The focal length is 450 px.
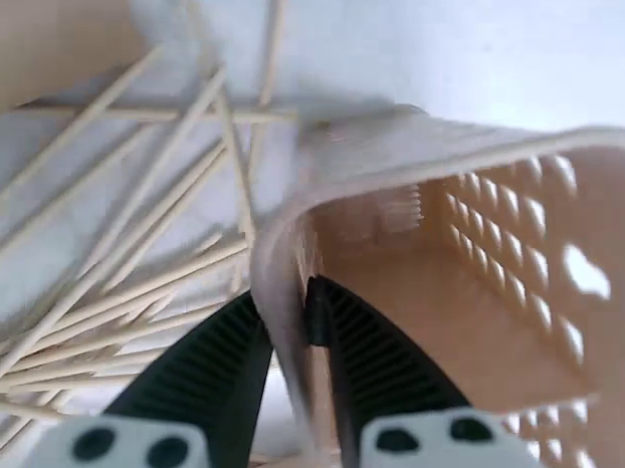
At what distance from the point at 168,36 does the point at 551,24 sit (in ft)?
0.652

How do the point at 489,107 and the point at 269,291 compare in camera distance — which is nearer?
the point at 269,291

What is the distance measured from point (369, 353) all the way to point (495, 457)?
36 mm

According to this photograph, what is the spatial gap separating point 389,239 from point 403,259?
0.056 ft

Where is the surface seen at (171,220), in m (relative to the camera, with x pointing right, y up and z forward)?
(-0.071, 0.007, 0.230)

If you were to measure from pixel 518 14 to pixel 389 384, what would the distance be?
0.227 metres

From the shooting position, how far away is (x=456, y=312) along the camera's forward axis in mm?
196

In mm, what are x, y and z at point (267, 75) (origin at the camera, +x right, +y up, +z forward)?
(-22, 77, 222)

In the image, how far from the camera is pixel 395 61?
0.232 m

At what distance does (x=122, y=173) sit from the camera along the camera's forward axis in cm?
22.1

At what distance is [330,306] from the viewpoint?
0.400ft

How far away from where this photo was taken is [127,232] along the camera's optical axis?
8.97 inches

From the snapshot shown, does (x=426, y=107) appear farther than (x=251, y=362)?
Yes

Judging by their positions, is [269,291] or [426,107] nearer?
[269,291]

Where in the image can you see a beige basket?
[505,222]

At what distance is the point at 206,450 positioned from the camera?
7.4 centimetres

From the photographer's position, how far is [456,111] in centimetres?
24.4

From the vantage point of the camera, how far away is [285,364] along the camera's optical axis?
0.116 meters
